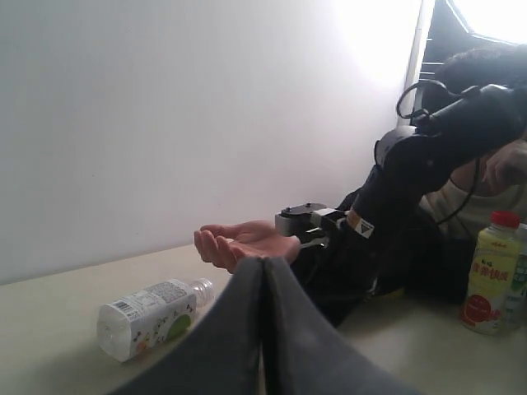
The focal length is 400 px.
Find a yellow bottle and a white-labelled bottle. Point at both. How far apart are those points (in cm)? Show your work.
Yellow bottle: at (492, 271), depth: about 62.2 cm
White-labelled bottle: at (151, 317), depth: about 50.0 cm
Difference across the image: about 48.6 cm
Depth difference = 62.2 - 50.0 = 12.2 cm
Distance = sqrt(difference across the image^2 + depth difference^2) = sqrt(48.6^2 + 12.2^2) = 50.1 cm
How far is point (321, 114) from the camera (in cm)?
108.9
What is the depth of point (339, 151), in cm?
120.3
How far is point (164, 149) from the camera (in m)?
0.775
